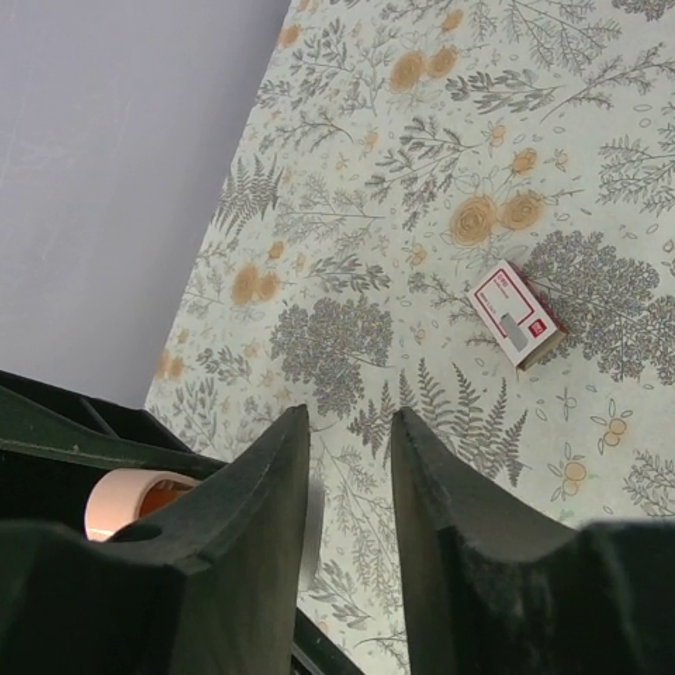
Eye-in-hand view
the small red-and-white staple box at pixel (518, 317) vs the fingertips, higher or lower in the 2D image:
higher
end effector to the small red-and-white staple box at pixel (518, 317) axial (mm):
185
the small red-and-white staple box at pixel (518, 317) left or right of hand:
right
